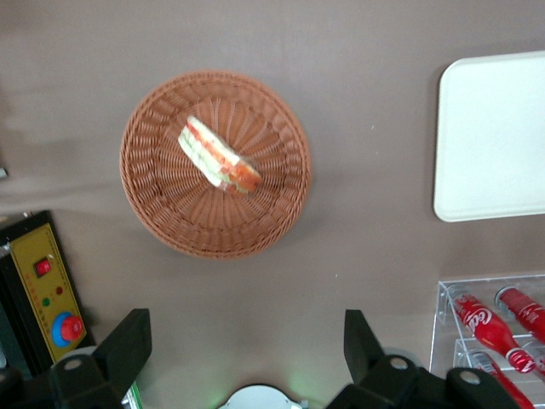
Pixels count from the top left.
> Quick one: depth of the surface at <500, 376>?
53.0 cm
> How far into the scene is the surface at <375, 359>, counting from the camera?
11.1 cm
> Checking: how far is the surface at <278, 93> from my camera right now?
52.7 cm
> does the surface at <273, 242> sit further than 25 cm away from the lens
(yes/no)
yes
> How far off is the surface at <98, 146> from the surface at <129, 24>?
19.7 cm
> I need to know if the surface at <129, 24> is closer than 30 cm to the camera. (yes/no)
no
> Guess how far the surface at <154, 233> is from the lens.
53.3 cm
